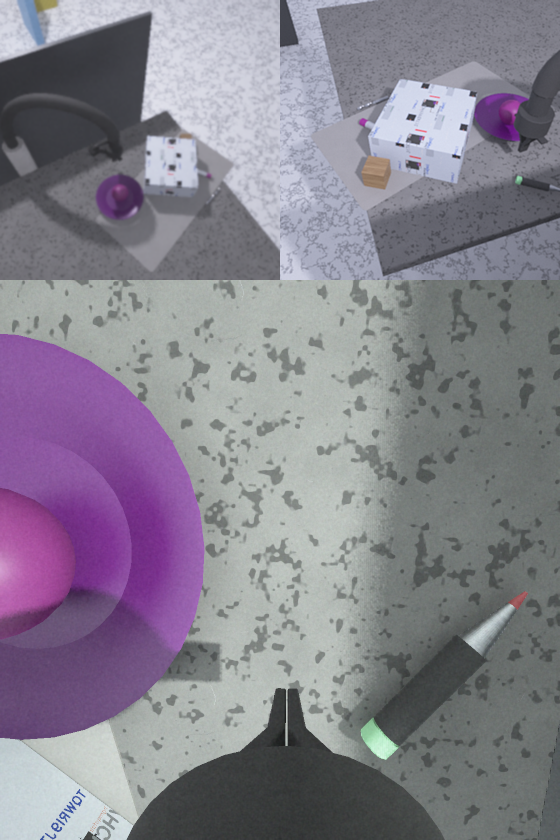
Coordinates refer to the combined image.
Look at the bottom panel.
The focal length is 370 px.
The camera depth at the point at <285, 579> is 20 centimeters.
The distance between the lens and the marker @ <436, 682> is 18 centimeters.
Looking through the camera, the plate @ <114, 533> is about 19 centimeters away.
The point at <377, 302> appears at a camera distance of 18 centimeters.
